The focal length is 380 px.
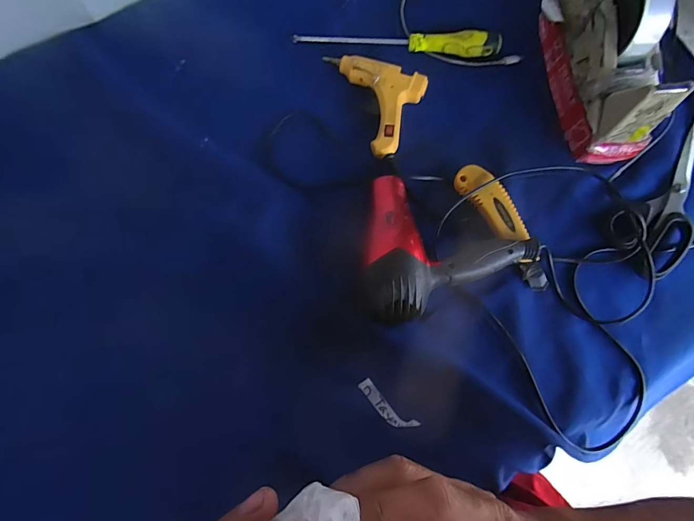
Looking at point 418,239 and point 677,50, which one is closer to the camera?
point 418,239

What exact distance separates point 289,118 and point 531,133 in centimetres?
28.6

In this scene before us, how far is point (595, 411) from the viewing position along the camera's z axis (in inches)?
14.91

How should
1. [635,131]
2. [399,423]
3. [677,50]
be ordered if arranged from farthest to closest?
[677,50], [635,131], [399,423]

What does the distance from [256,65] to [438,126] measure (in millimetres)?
231

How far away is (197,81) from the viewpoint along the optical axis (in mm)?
453

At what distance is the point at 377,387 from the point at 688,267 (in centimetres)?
35.3

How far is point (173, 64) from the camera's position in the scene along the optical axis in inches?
18.01

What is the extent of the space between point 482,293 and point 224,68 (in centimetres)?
39.7

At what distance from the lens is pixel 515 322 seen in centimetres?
39.4

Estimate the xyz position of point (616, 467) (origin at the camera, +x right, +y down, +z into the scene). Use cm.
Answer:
(83.8, 64.1, 118.6)

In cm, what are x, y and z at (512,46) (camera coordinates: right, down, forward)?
(20.2, -26.1, 46.7)

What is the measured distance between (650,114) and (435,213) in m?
0.225

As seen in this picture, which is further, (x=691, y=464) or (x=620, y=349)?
(x=691, y=464)

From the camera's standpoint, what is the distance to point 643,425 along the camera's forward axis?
1227 millimetres

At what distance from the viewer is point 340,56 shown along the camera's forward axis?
45.7 cm

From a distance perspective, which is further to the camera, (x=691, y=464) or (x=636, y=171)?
(x=691, y=464)

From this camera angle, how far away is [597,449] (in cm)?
38.7

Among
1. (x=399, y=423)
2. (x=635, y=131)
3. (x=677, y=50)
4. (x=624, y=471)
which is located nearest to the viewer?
(x=399, y=423)

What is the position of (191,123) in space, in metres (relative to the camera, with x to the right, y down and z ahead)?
(-0.177, -0.156, 0.434)

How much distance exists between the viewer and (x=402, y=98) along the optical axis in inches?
17.12

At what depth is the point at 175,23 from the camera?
475mm

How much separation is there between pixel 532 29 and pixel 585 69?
103 millimetres
